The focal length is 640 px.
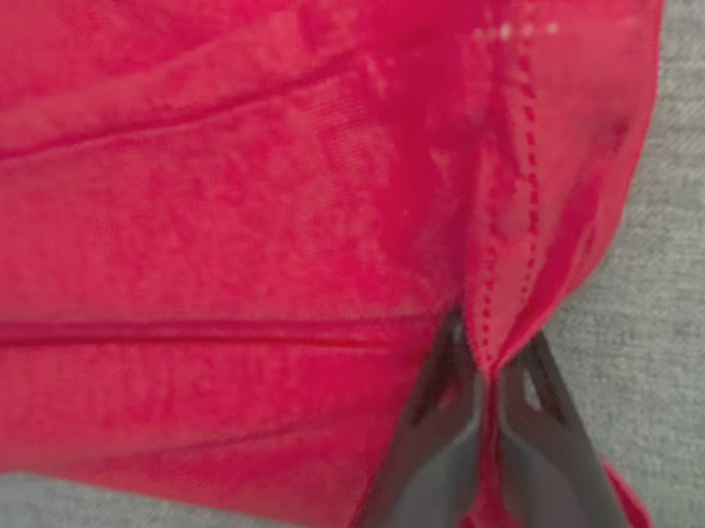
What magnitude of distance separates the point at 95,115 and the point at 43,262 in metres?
0.024

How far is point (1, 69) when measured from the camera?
102mm

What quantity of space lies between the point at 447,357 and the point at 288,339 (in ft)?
0.084

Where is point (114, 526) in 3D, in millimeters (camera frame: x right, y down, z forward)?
(-39, 44, 115)

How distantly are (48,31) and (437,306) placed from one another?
0.069 meters

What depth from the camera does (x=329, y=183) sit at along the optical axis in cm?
9.2

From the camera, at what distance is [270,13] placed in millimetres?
90

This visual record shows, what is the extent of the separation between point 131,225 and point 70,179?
1.1 cm

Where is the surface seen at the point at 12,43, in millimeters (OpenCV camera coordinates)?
(-49, -32, 101)

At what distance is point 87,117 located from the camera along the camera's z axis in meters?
0.099

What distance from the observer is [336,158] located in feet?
0.299

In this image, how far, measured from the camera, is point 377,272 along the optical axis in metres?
0.093

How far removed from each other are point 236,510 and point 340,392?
0.095 feet

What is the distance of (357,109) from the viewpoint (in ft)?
0.290

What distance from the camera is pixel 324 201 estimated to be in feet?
0.305

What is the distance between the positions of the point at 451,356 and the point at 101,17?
69mm

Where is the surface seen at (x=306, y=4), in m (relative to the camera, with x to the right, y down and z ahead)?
(-0.006, -0.035, 0.087)

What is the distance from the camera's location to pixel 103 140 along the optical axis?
99 mm
